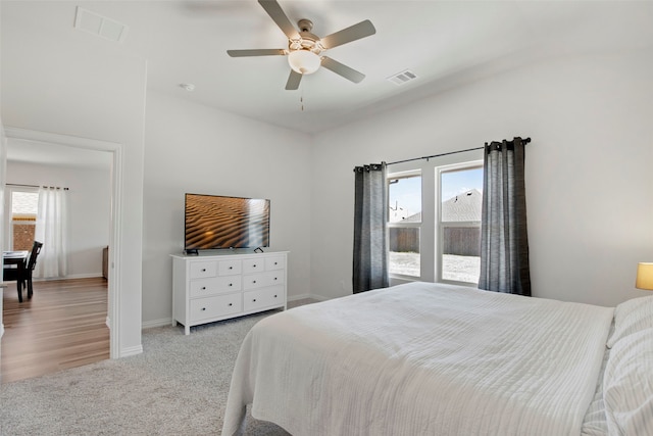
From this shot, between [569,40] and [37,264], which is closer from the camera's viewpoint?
[569,40]

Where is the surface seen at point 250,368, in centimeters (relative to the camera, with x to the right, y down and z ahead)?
(-41, 80, 166)

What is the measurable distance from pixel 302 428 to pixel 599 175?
9.89ft

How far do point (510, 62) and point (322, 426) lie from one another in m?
3.34

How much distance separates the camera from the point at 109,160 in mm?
6070

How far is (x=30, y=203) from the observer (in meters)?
6.55

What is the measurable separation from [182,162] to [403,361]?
3674 millimetres

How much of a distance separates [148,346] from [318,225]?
286 cm

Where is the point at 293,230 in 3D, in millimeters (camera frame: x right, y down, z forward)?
(-540, 199, 5043)

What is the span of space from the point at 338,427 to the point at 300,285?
3945 millimetres

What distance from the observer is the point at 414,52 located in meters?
2.74

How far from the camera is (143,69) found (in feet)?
9.73

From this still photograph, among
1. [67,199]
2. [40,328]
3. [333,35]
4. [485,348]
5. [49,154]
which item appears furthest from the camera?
[67,199]

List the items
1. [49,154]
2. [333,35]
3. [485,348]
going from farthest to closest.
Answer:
[49,154], [333,35], [485,348]

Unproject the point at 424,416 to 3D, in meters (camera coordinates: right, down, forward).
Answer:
(0.32, 0.64, 1.00)

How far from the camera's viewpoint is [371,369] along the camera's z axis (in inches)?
46.8

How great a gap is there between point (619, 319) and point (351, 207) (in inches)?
129

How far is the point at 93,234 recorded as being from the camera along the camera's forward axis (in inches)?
284

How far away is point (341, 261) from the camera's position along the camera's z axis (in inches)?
185

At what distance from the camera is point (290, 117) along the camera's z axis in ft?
14.7

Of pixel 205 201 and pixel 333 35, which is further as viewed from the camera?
pixel 205 201

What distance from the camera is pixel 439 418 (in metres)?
0.97

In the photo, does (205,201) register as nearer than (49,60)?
No
